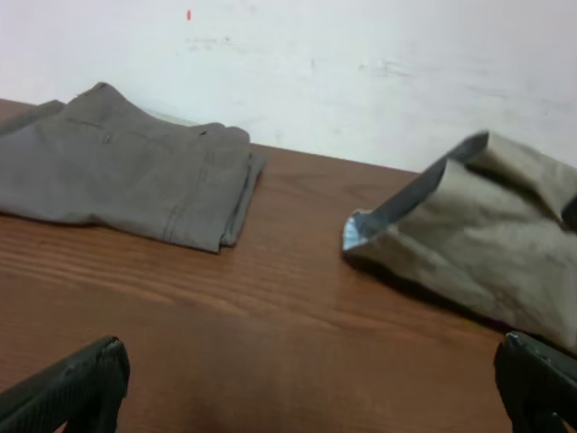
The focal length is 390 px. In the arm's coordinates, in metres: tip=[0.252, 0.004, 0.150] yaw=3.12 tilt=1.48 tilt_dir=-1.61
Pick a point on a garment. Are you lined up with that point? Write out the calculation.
Garment: pixel (84, 162)
Spot straight below the gripper: below the picture
Error right in the picture ≈ -0.227 m
Error up in the picture ≈ 0.327 m
Picture right, in the arm's axes = (cos(yaw), sin(yaw)) = (cos(3.12), sin(3.12)) = (-1.000, 0.022)
Picture up, in the arm's axes = (-sin(yaw), cos(yaw)) = (-0.022, -1.000)
Move = error right · picture right + error up · picture up = -0.227 · (-1.000, 0.022) + 0.327 · (-0.022, -1.000) = (0.220, -0.332) m
Goal = tip + move = (0.252, 0.004) + (0.220, -0.332) = (0.472, -0.328) m
Length of the move = √(0.220² + (-0.332)²) = 0.398 m
Lined up (within 0.02 m)? 0.398 ≥ 0.02, so no
